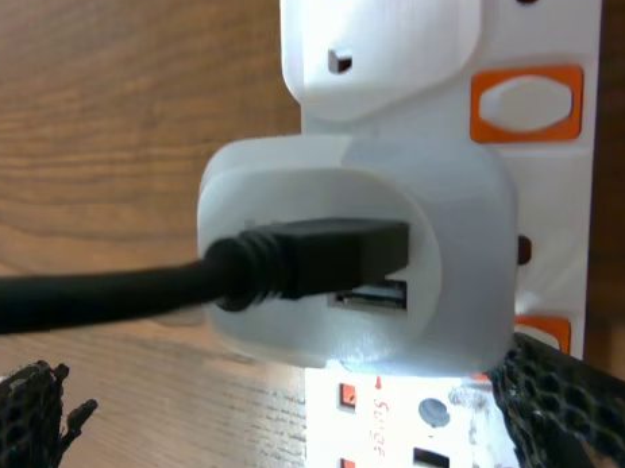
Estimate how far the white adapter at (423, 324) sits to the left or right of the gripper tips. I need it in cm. Around 3 cm right.
